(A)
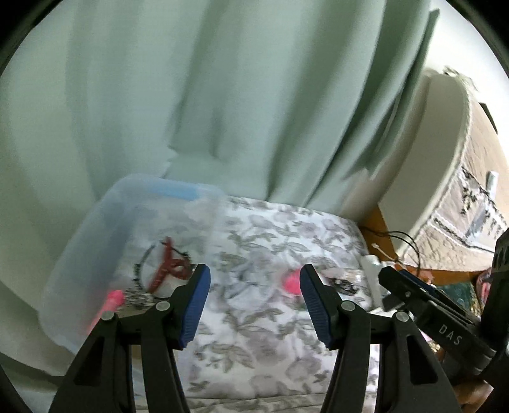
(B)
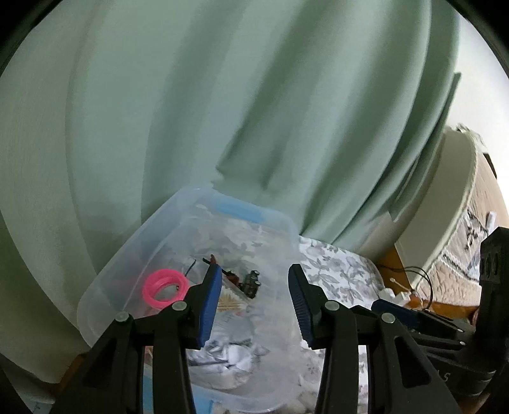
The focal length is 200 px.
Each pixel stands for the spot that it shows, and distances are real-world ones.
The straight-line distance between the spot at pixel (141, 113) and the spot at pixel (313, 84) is 12.8 inches.
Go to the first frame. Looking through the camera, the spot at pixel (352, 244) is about 20.0 inches away.
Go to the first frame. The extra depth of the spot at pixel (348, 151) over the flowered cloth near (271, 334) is 3.5 inches.
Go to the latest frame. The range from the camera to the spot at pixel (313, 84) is 12.5 inches.
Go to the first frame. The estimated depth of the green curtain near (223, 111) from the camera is 13.7 inches.
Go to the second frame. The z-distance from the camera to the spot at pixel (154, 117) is 12.3 inches.
